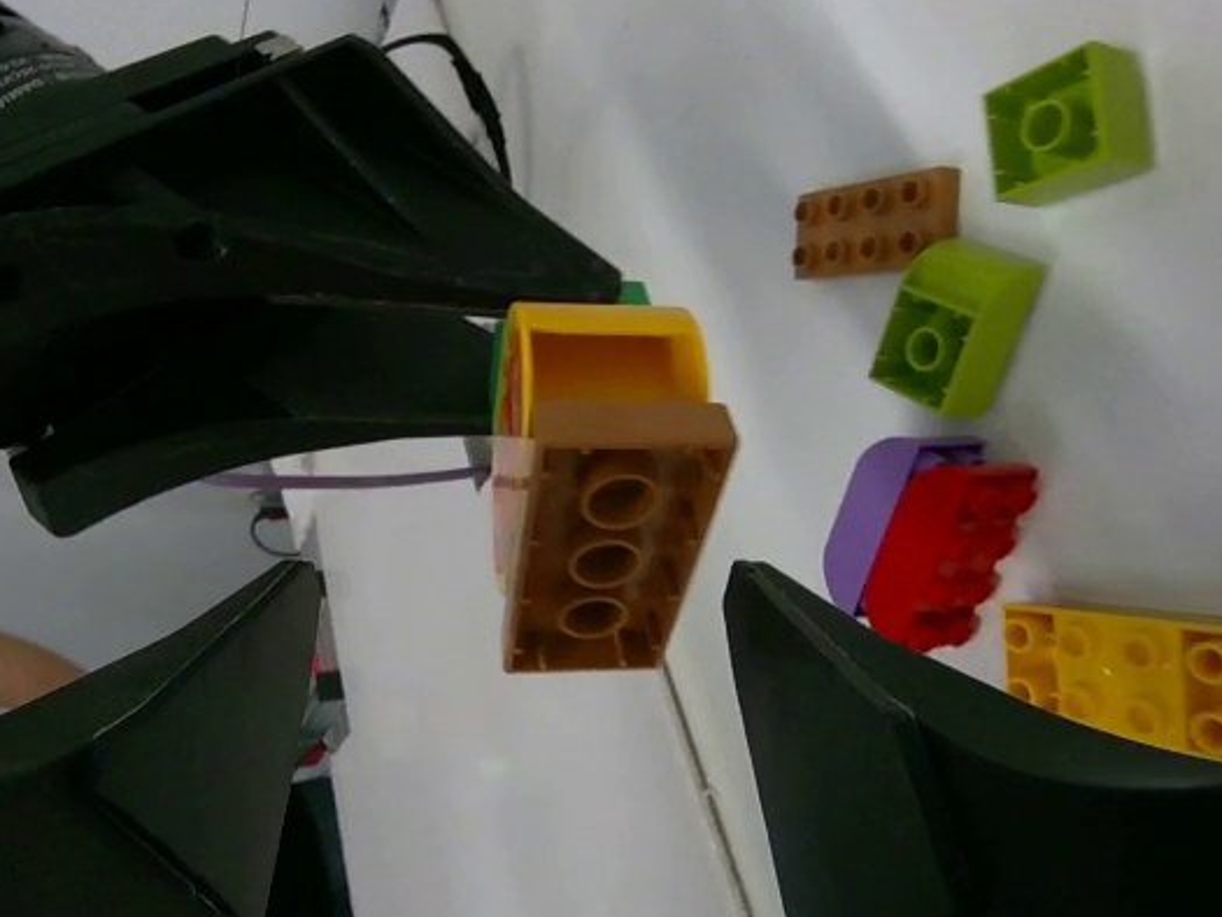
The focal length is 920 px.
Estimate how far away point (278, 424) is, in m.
0.20
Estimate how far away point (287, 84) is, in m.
0.18
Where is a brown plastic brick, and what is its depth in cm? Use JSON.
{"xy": [860, 226], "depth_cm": 31.2}
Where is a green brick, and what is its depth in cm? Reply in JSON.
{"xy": [1067, 126], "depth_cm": 23.6}
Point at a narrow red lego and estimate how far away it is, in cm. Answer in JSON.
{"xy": [953, 527], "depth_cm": 26.0}
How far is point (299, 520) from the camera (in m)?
1.04
